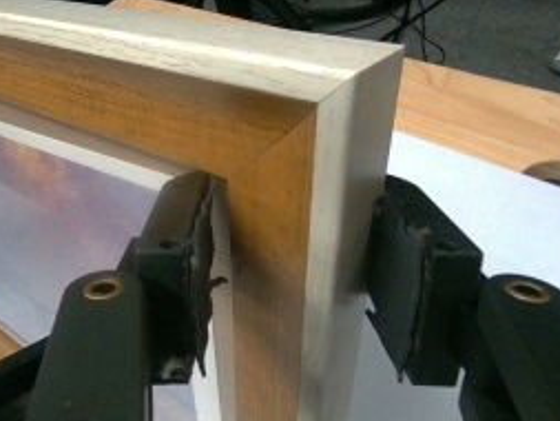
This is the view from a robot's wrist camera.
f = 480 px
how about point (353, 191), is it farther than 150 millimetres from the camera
No.

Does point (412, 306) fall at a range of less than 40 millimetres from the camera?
No.

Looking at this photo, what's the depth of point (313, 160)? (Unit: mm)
79 millimetres.

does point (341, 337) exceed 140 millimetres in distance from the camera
No.

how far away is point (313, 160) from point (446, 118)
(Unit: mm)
304 millimetres.

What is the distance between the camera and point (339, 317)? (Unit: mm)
95 millimetres.

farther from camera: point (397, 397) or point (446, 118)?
Point (446, 118).

